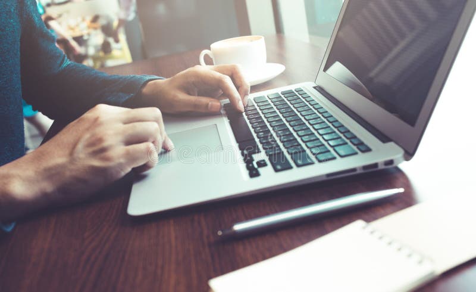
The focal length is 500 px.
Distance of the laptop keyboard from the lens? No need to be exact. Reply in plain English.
I'd estimate 46 centimetres.

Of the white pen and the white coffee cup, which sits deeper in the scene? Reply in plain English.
Probably the white coffee cup.

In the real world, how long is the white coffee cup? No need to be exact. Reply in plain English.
around 9 centimetres

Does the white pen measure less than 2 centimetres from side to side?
Yes.

